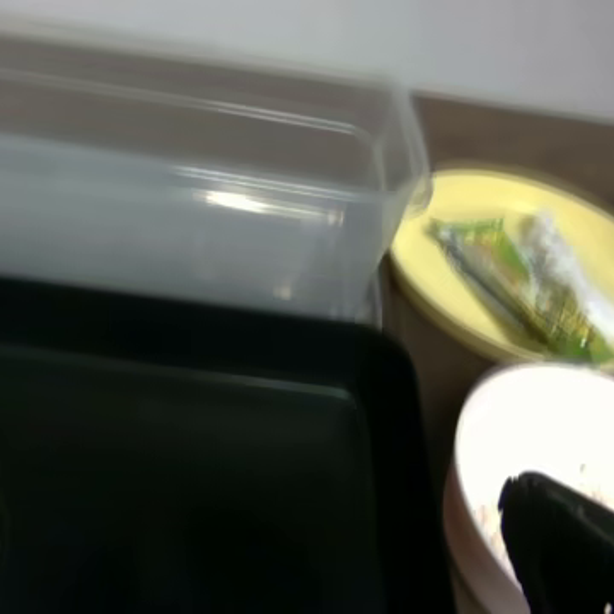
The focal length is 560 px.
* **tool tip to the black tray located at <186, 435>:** 6 in.
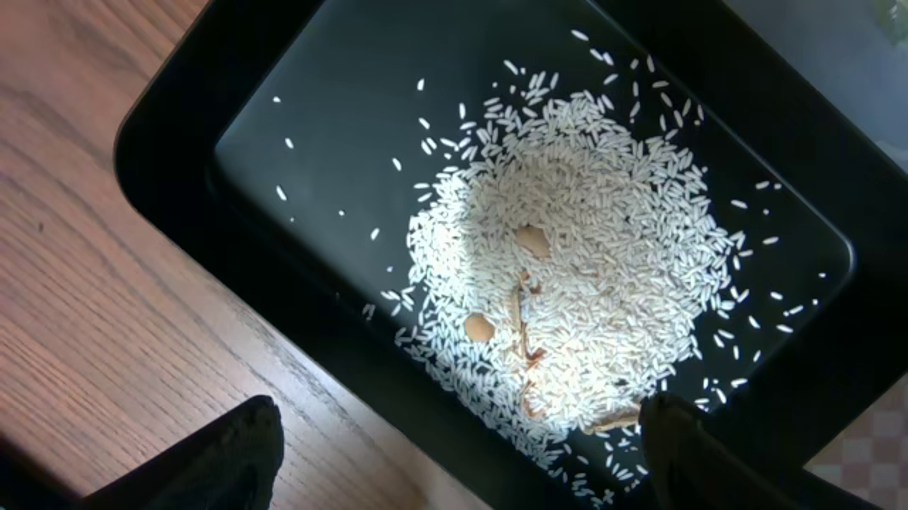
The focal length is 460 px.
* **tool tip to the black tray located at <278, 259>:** 5 in.
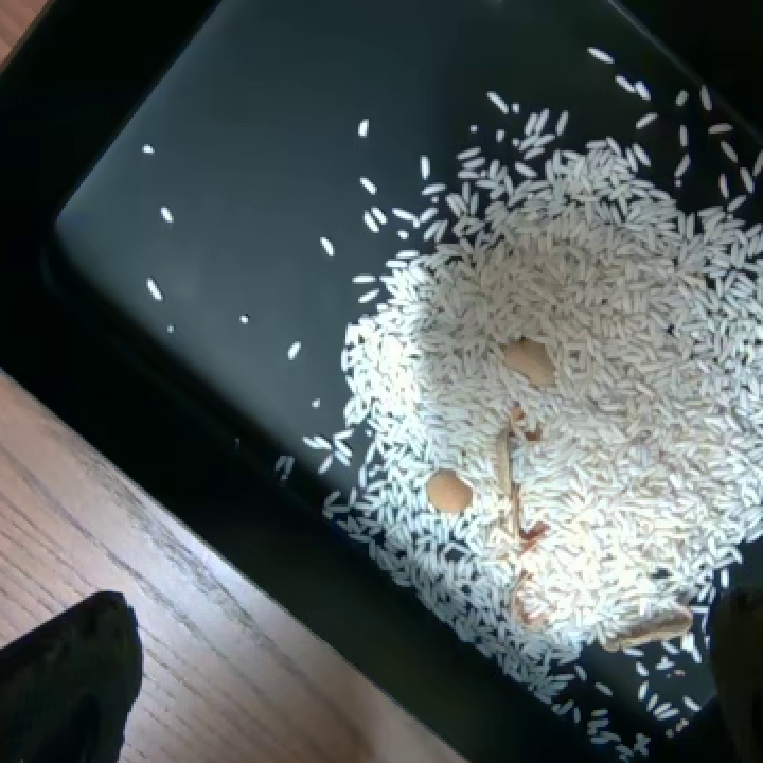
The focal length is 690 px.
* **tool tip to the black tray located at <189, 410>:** 5 in.
